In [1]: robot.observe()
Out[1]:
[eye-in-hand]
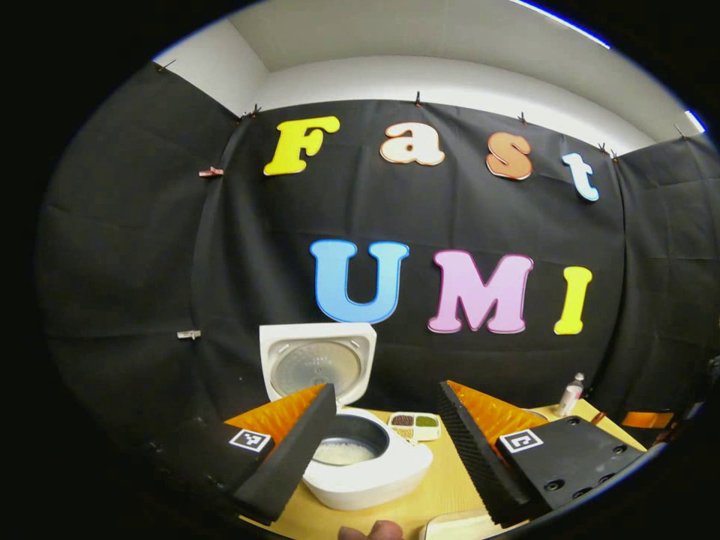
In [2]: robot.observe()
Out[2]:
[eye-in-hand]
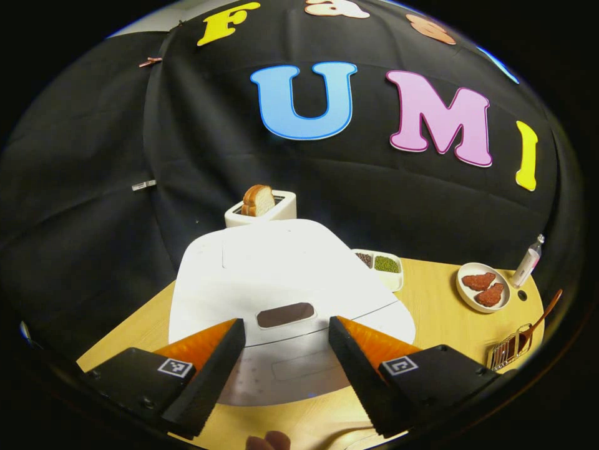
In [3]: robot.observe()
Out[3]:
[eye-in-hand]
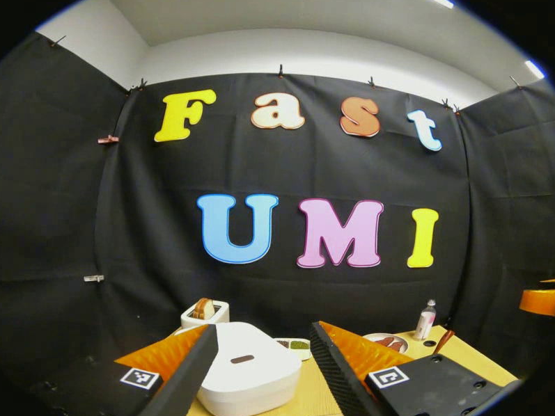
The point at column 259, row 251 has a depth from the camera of eighty-six centimetres.
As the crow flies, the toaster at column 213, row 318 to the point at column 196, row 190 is fifty-seven centimetres.
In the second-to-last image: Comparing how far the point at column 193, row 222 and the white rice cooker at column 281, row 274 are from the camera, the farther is the point at column 193, row 222.
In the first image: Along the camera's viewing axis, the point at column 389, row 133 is eighty centimetres out.
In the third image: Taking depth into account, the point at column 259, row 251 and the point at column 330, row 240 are twenty-eight centimetres apart.
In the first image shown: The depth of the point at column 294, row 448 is seven centimetres.
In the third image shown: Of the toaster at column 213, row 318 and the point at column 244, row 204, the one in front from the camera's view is the toaster at column 213, row 318.
